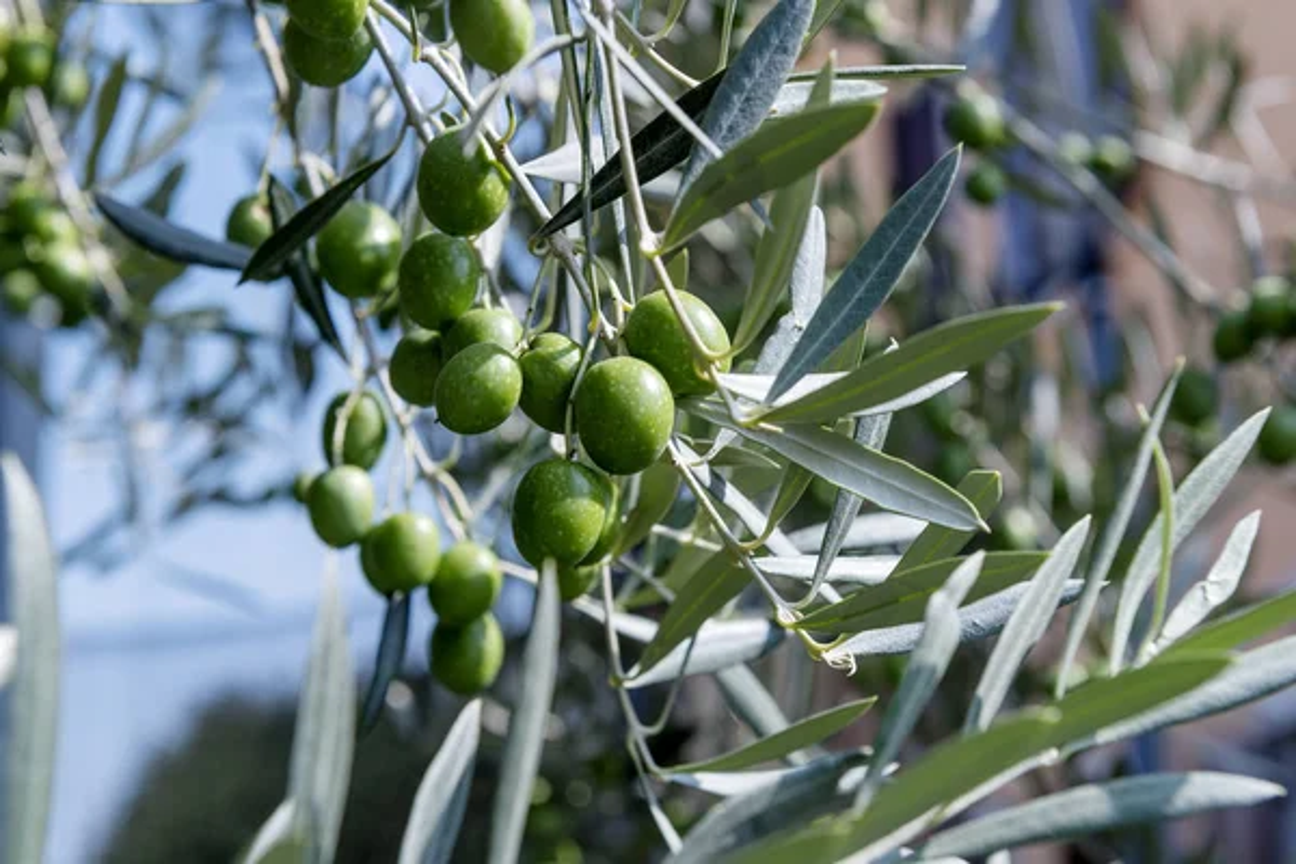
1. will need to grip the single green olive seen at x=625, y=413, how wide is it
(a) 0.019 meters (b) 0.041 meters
(a) 0.019 meters
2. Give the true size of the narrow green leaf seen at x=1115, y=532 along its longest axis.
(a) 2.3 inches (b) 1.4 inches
(a) 2.3 inches
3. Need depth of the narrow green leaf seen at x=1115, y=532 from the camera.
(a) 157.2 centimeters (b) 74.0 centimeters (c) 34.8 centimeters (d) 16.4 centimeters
(c) 34.8 centimeters
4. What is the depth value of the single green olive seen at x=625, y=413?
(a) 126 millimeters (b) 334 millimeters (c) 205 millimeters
(b) 334 millimeters
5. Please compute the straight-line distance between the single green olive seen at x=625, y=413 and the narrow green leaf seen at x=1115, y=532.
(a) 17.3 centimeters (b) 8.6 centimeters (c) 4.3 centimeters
(b) 8.6 centimeters
